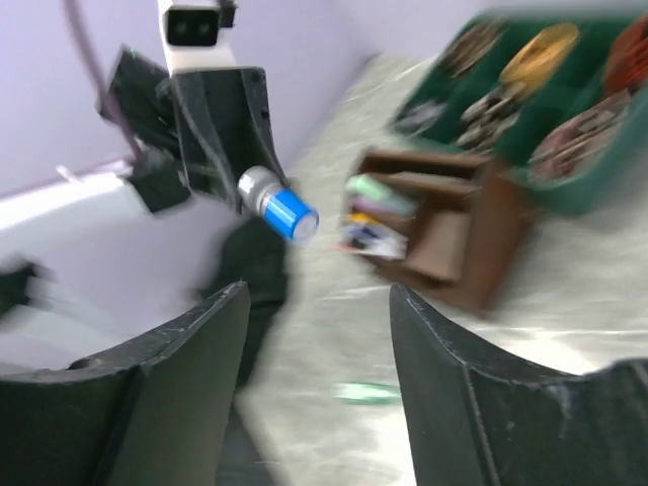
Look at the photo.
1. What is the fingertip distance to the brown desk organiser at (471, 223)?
about 29.2cm
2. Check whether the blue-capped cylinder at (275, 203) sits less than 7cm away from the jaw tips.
no
